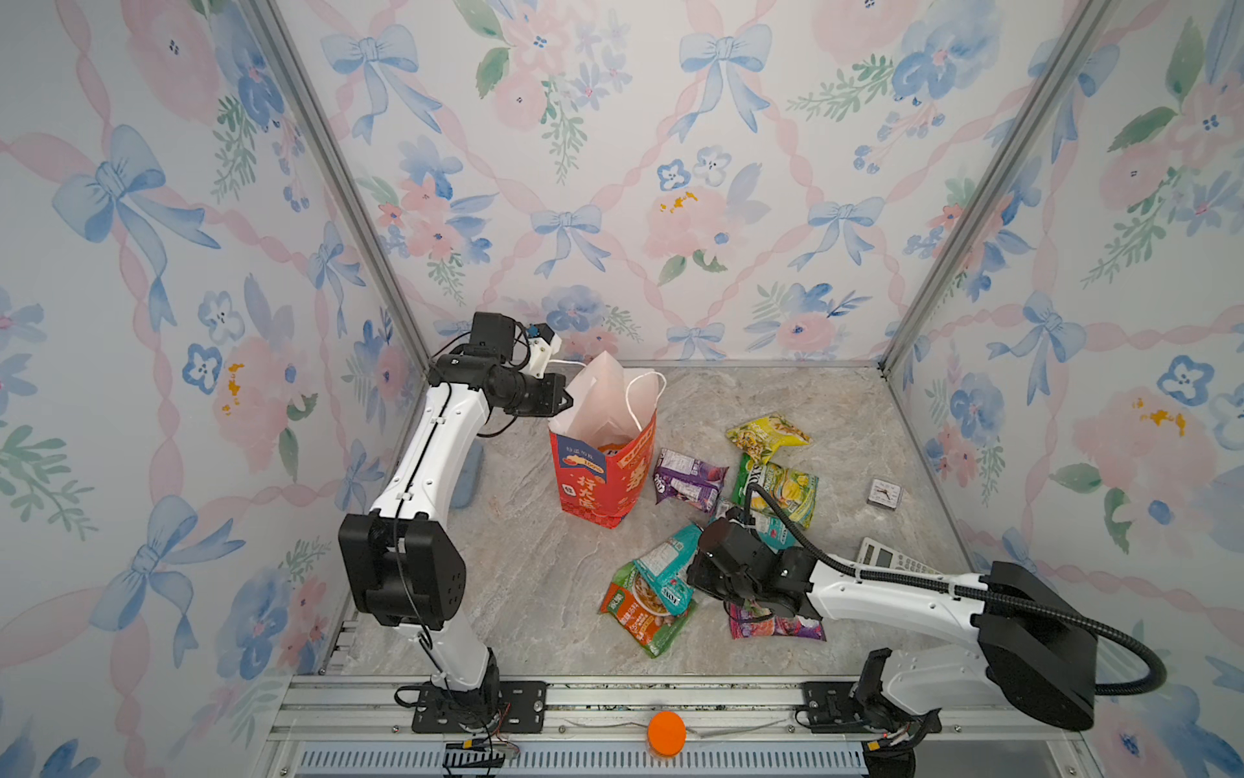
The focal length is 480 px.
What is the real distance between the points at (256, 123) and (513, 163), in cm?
38.4
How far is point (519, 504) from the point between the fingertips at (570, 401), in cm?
27.9
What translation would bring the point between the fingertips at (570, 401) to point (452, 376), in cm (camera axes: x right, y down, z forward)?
-11.1, -2.4, -25.8
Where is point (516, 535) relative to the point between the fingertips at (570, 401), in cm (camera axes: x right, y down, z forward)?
-11.7, 25.8, 9.7
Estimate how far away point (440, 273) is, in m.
1.068
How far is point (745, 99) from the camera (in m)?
0.821
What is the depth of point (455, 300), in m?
1.122
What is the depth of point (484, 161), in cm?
89.4
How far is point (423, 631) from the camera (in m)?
0.516
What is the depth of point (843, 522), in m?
0.961
